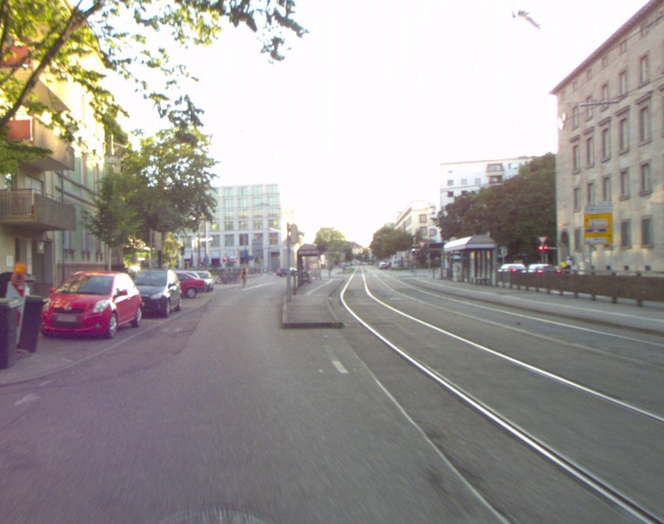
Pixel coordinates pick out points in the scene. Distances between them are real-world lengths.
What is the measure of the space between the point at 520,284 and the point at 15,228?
23.8 meters

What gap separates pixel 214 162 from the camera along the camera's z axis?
3353cm

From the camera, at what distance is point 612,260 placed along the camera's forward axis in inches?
2161

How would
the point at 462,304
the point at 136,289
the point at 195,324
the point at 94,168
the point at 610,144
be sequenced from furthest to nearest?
the point at 610,144, the point at 94,168, the point at 462,304, the point at 195,324, the point at 136,289

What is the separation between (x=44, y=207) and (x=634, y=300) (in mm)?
19425

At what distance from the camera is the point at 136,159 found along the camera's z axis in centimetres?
3449

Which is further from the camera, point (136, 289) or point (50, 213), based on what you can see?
point (50, 213)

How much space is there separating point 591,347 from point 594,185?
5159 cm

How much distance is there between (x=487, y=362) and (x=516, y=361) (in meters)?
0.53

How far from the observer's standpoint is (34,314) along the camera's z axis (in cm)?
865

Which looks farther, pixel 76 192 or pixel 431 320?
pixel 76 192

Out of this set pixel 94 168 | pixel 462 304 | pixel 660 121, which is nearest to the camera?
pixel 462 304

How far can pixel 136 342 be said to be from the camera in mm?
11593

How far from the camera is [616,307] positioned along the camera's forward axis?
63.3ft

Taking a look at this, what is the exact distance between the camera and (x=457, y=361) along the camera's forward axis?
9.69 meters

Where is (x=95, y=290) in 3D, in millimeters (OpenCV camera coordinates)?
(-6431, 756, 13235)

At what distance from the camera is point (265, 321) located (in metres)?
16.7

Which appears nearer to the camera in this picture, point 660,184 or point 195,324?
point 195,324

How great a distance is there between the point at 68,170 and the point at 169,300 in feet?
32.3

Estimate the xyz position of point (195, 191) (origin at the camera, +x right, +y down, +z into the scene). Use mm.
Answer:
(-8060, -4052, 29537)

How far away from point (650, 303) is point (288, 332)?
10298 millimetres

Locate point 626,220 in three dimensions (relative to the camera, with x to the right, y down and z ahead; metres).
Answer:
(22.83, -3.35, 52.10)

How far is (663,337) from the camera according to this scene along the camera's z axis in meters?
12.4
